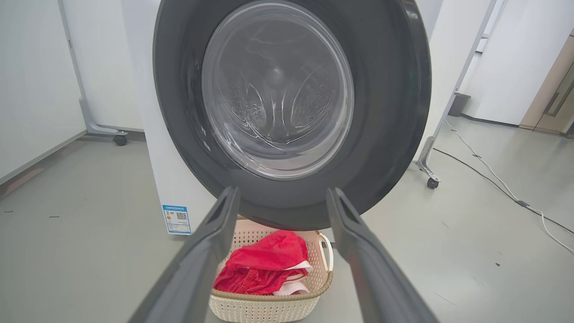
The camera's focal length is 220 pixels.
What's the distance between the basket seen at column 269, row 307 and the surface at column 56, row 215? About 682 millimetres apart.
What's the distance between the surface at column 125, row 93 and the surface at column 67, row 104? About 250 millimetres apart.
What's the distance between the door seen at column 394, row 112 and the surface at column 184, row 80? About 398 millimetres apart.
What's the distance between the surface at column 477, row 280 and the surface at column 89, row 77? About 1719 millimetres apart.
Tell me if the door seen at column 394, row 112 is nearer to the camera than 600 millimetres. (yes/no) yes
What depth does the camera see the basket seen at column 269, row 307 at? Looks like 450 millimetres.
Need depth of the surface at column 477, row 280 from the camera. 630 millimetres, roughly.
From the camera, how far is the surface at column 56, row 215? Estimated at 610 millimetres.
